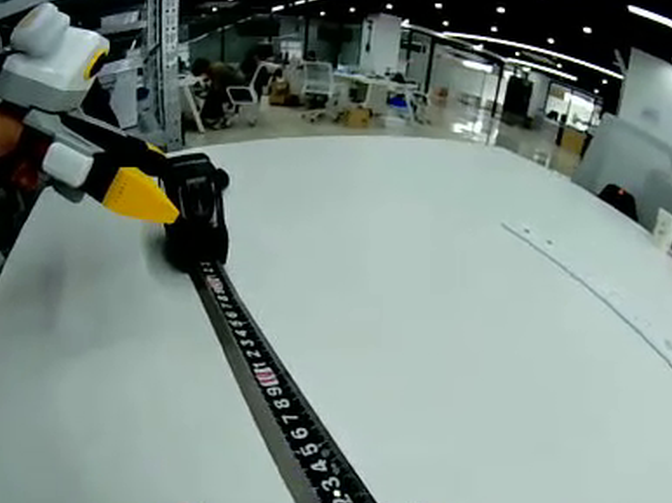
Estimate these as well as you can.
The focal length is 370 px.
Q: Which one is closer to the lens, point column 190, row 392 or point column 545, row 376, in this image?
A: point column 190, row 392
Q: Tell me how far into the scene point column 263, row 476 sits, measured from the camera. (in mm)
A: 142
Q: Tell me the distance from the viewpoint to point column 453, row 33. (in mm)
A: 5127
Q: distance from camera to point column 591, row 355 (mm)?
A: 246
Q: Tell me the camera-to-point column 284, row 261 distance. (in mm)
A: 301
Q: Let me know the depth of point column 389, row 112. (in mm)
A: 4715
